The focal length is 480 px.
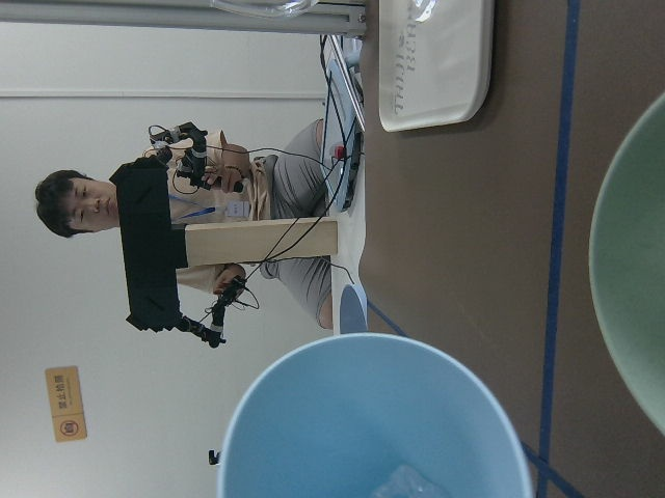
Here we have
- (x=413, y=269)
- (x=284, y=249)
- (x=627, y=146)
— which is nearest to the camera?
(x=627, y=146)

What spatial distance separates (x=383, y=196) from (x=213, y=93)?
6.584ft

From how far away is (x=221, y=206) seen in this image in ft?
5.447

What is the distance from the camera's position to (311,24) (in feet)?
1.974

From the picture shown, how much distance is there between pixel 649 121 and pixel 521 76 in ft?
0.559

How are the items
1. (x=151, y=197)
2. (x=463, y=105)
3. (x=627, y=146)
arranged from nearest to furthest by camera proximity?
1. (x=627, y=146)
2. (x=463, y=105)
3. (x=151, y=197)

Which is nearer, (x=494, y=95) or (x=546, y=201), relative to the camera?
(x=546, y=201)

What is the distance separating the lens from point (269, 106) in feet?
8.034

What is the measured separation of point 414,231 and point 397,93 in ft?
0.503

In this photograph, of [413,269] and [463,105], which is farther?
[413,269]

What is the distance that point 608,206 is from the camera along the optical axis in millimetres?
191

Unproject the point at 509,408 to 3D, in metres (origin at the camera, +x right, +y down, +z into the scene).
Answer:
(0.135, 0.120, 0.369)

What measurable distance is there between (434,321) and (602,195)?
0.313m

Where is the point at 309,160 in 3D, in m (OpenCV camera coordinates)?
(-0.072, -0.276, 1.456)

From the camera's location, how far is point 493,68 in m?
0.356

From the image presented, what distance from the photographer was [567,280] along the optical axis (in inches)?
11.65

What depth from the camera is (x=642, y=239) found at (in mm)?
190

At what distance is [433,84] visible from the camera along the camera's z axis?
0.446 meters

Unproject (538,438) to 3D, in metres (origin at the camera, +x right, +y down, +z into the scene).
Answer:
(0.144, 0.131, 0.337)

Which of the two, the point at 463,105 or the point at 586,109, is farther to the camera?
the point at 463,105

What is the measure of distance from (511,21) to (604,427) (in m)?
0.267

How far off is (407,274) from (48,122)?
2284mm

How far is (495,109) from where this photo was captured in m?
0.358
